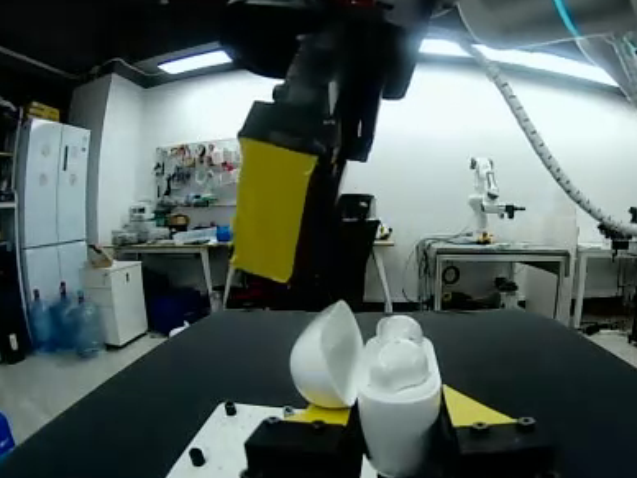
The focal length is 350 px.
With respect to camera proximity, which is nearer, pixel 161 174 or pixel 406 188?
pixel 406 188

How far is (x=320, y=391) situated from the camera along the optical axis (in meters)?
0.085

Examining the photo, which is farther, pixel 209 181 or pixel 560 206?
pixel 209 181

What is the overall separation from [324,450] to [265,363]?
1.326 feet

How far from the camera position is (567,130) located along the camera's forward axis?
105.01 inches

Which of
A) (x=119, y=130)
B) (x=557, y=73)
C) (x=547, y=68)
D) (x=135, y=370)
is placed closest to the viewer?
(x=135, y=370)

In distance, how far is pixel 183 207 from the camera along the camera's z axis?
11.102 ft

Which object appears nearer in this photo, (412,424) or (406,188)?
(412,424)

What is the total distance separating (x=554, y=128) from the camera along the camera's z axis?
8.861 ft

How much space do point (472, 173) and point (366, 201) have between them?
1390 millimetres

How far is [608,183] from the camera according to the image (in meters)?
2.566

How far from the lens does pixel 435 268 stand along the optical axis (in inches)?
86.79

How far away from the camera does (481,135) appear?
9.350ft

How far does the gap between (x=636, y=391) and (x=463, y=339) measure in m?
0.284

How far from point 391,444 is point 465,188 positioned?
3.120 meters

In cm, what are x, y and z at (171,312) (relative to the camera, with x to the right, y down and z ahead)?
(-125.4, 57.8, 267.3)

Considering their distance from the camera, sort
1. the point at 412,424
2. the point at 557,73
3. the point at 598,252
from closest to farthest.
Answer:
the point at 412,424
the point at 598,252
the point at 557,73

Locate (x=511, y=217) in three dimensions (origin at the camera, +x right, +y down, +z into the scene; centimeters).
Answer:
(147.3, -18.3, 237.7)

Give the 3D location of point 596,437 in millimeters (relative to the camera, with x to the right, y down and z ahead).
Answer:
(235, 180, 194)

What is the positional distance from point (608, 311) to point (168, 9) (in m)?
5.386

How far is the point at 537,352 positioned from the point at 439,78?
3151 millimetres

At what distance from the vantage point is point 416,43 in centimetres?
12.9

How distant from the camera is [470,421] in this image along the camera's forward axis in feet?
0.235
